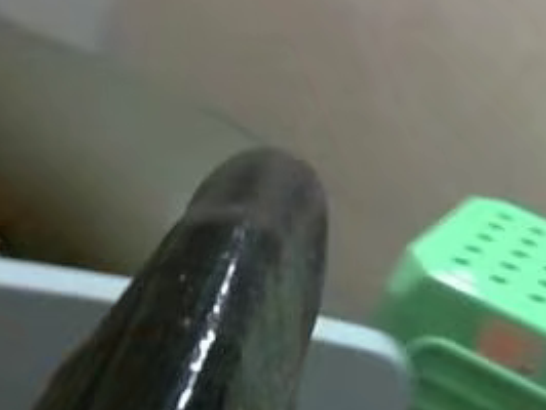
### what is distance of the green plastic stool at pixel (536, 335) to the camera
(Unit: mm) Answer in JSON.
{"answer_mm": 715}

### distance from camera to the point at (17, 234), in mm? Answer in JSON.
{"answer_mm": 893}

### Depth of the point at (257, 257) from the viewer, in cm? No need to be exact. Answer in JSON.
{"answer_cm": 7}

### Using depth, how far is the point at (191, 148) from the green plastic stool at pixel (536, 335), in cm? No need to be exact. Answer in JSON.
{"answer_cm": 40}

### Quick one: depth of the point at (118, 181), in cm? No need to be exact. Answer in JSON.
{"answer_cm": 86}

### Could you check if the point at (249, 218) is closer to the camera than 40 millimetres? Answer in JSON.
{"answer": false}

